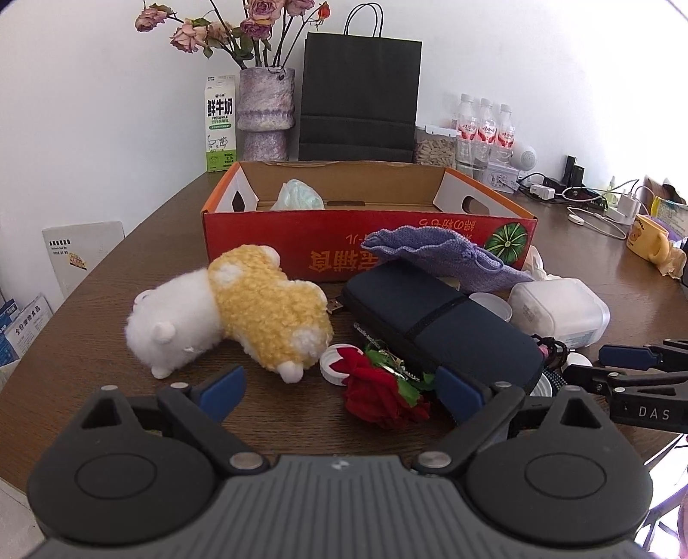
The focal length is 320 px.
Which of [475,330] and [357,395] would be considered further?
[475,330]

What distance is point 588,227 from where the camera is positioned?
55.9 cm

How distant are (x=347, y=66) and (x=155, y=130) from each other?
1.766 ft

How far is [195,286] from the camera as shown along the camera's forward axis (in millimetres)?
191

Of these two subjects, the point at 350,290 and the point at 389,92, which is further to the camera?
the point at 389,92

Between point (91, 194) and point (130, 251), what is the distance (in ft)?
2.388

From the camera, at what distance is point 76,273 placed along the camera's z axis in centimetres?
90.0

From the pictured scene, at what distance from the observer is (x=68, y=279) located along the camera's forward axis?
911mm

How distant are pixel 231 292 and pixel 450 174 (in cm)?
41.2

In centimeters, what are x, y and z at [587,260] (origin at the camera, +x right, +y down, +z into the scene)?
(39.1, -4.3, 40.0)

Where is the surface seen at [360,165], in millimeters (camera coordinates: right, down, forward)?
(28, -183, 459)

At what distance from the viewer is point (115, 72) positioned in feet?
1.895

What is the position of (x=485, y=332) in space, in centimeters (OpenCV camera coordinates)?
(8.7, 2.7, 18.0)

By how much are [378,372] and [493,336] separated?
0.080 m

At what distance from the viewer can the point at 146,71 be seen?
1.964ft

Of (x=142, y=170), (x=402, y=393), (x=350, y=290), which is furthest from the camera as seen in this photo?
(x=142, y=170)

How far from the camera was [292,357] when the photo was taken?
17.4cm

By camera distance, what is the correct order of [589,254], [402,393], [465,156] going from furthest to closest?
[465,156] > [589,254] > [402,393]

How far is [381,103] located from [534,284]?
55.6 cm

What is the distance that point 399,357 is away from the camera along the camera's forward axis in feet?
0.605

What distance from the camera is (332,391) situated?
0.193m

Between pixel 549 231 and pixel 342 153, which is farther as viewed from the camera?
pixel 342 153

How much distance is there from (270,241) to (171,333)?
0.387 ft
